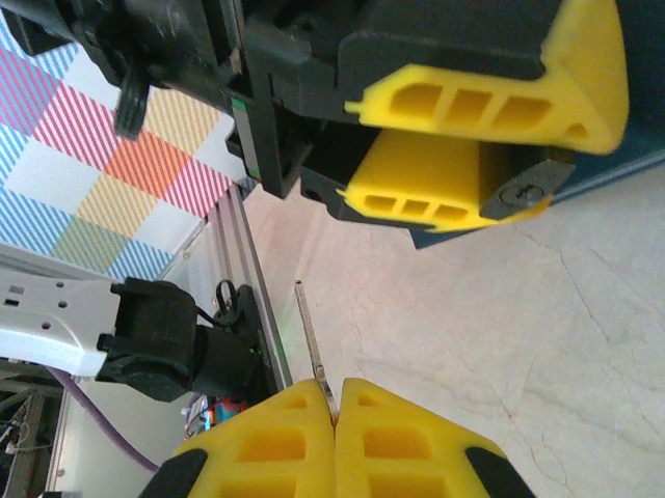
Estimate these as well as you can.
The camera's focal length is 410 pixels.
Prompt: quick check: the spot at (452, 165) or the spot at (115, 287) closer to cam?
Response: the spot at (452, 165)

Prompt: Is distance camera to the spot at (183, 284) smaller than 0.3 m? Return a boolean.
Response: false

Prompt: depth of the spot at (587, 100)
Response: 0.082 m

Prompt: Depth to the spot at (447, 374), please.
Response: 0.270 m

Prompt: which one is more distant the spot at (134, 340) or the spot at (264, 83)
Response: the spot at (134, 340)

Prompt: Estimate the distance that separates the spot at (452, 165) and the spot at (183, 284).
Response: 0.562 m

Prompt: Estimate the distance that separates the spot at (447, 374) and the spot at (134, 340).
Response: 0.229 m

